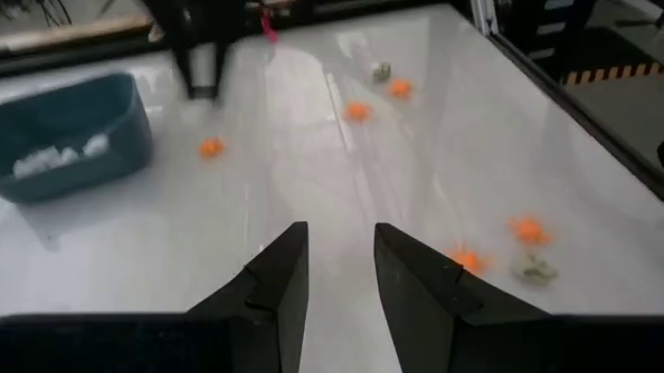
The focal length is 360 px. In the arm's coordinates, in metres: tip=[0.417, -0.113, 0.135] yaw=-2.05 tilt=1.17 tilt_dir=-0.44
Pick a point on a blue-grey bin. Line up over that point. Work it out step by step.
Blue-grey bin: pixel (56, 117)
Where the gripper would land: below the picture
Gap right in the picture: about -0.291 m
Gap up in the picture: about 0.252 m
Picture right, in the arm's axes = (cos(yaw), sin(yaw)) = (cos(-2.05), sin(-2.05)) = (-0.461, -0.887)
Picture up, in the arm's axes = (-sin(yaw), cos(yaw)) = (0.887, -0.461)
Move = gap right * picture right + gap up * picture up = -0.291 * (-0.461, -0.887) + 0.252 * (0.887, -0.461) = (0.358, 0.142) m
Goal = tip + move = (0.417, -0.113) + (0.358, 0.142) = (0.775, 0.029) m
Distance to move = sqrt(0.358^2 + 0.142^2) = 0.385 m
Already lined up (within 0.02 m)? 0.385 >= 0.02, so no
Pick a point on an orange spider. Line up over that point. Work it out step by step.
Orange spider: pixel (525, 227)
Where the gripper would land: below the picture
Gap right in the picture: about 0.130 m
Gap up in the picture: about 0.094 m
Picture right, in the arm's axes = (cos(yaw), sin(yaw)) = (cos(-2.05), sin(-2.05)) = (-0.461, -0.887)
Picture up, in the arm's axes = (-sin(yaw), cos(yaw)) = (0.887, -0.461)
Move = gap right * picture right + gap up * picture up = 0.130 * (-0.461, -0.887) + 0.094 * (0.887, -0.461) = (0.023, -0.159) m
Goal = tip + move = (0.417, -0.113) + (0.023, -0.159) = (0.440, -0.272) m
Distance to move = sqrt(0.023^2 + (-0.159)^2) = 0.161 m
Already lined up (within 0.02 m)? 0.161 >= 0.02, so no
